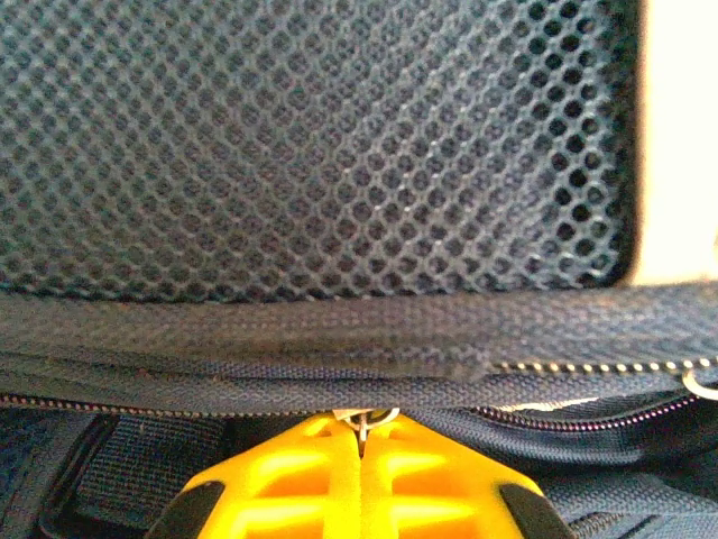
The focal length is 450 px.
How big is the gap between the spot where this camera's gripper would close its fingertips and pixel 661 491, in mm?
85

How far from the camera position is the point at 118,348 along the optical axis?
0.255 feet

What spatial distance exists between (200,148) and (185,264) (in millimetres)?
22

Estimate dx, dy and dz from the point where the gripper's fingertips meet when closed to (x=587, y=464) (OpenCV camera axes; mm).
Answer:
(60, 17, 23)

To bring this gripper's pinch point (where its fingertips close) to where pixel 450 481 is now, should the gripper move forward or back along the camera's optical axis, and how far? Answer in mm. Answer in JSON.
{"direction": "back", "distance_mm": 24}

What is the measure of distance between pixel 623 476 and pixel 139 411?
12.0cm

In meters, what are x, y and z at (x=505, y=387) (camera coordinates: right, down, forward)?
(0.027, 0.021, 0.080)

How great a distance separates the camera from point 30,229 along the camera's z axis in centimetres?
8.5

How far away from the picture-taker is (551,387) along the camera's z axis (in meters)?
0.081

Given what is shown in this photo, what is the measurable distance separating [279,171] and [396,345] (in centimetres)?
3.9

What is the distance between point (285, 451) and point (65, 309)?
5.0 centimetres

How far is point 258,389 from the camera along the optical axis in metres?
0.082

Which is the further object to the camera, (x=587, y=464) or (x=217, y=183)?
(x=587, y=464)

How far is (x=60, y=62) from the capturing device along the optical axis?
3.38 inches

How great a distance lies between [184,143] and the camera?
0.084 m

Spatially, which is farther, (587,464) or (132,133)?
(587,464)

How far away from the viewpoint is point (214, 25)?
8.5cm

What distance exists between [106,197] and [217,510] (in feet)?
0.199

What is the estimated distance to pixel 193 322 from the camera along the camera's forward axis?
0.080 m

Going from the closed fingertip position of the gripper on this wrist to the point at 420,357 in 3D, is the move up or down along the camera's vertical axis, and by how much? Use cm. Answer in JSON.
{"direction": "up", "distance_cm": 2.0}

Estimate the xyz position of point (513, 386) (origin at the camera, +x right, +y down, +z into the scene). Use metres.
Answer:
(0.028, 0.021, 0.080)

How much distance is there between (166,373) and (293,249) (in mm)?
32

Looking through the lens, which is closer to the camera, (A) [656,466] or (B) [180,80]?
(B) [180,80]

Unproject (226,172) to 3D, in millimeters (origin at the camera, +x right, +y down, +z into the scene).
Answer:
(-25, -19, 84)

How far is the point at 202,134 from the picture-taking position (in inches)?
3.36
